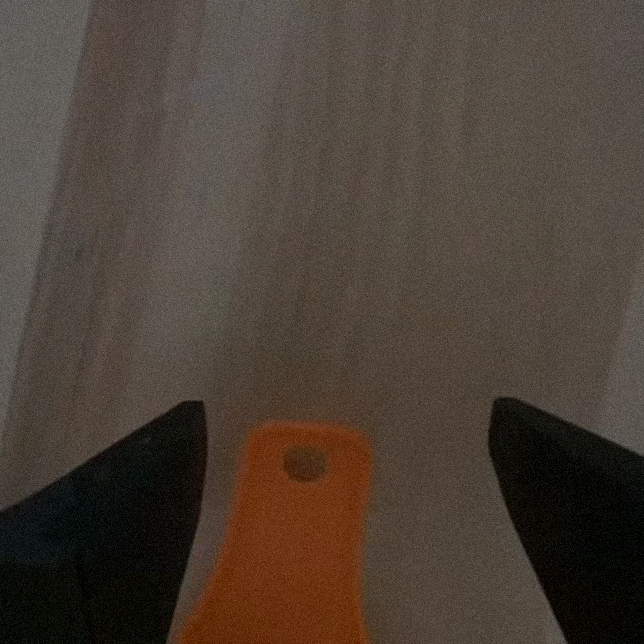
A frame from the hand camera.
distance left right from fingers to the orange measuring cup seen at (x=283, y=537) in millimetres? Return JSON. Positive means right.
{"right_mm": -12}

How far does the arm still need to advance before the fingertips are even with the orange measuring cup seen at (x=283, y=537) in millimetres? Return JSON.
{"estimate_mm": 11}

